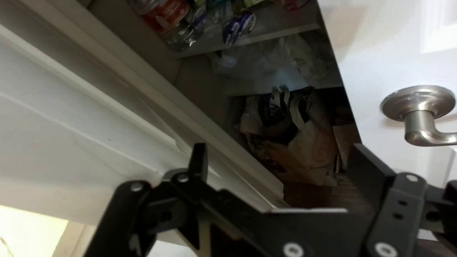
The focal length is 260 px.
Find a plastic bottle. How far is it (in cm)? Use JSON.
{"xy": [167, 16], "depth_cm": 77.5}
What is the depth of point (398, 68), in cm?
25.1
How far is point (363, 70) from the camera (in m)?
0.262
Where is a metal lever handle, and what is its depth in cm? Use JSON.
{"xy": [421, 114], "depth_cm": 27.2}
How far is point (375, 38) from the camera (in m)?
0.226
